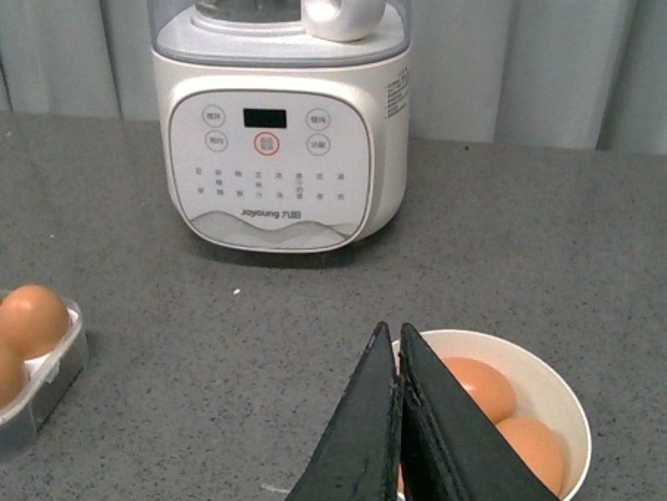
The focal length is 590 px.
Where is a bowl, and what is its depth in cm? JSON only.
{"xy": [547, 400], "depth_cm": 32.2}
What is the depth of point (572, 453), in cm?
29.4
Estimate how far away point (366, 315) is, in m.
0.435
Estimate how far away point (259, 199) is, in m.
0.440
